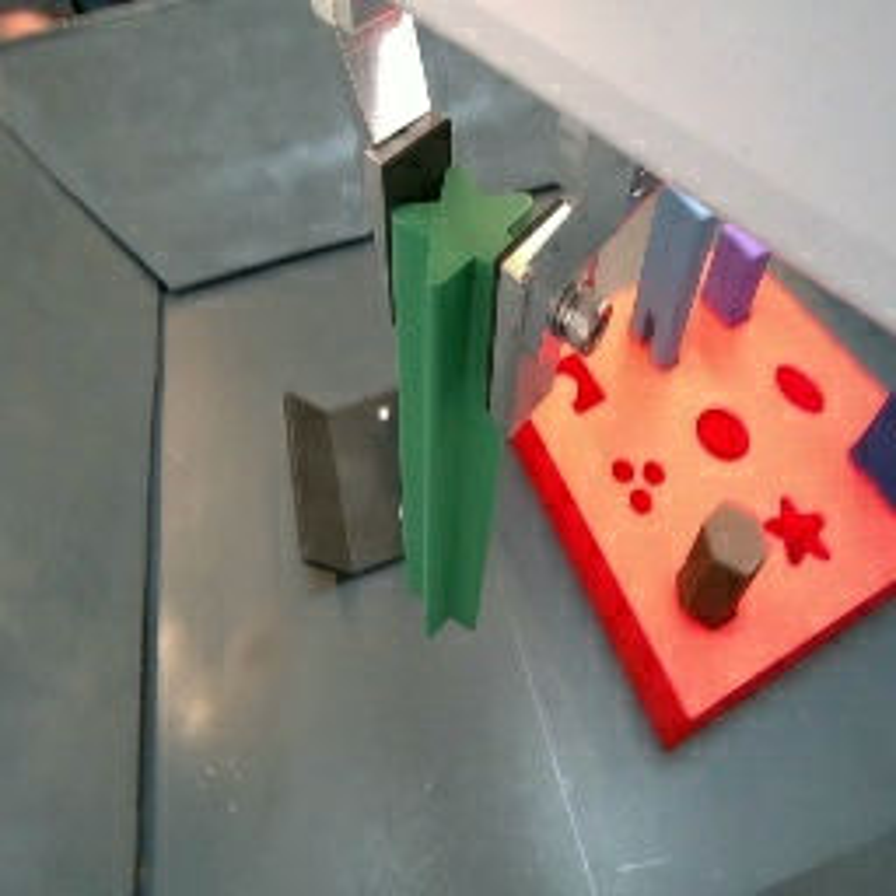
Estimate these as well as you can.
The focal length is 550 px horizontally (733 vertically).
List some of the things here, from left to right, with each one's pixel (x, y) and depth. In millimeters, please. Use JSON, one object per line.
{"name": "blue-gray block", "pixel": [684, 229], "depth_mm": 341}
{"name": "brown hexagonal peg", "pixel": [726, 554], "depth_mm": 276}
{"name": "purple block", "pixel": [736, 271], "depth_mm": 393}
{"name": "red shape sorting board", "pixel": [768, 411], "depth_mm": 379}
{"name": "dark blue block", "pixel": [873, 453], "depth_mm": 340}

